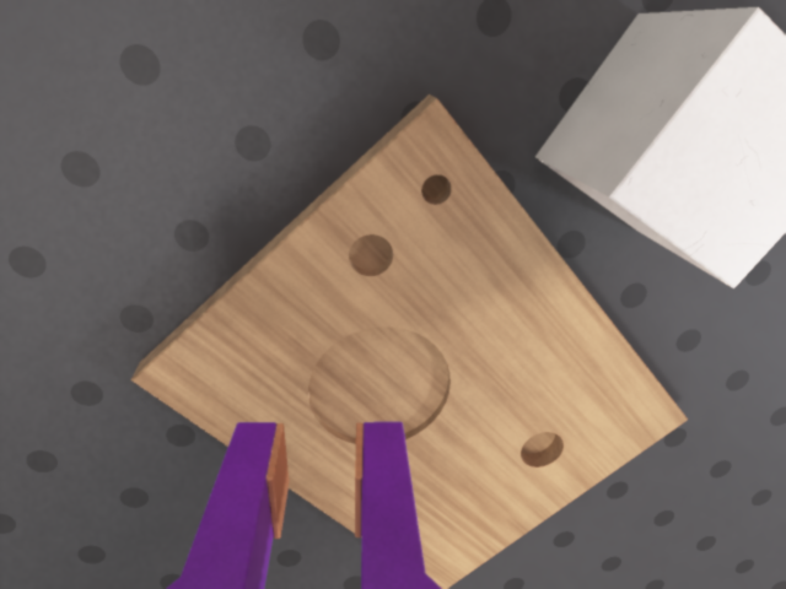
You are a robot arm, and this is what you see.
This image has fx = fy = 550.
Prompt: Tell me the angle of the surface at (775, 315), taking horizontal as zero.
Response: 0 deg

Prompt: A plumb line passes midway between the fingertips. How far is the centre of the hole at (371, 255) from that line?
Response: 3.3 centimeters

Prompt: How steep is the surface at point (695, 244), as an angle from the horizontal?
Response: 0 deg

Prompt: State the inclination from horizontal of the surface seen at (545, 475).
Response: 0 deg

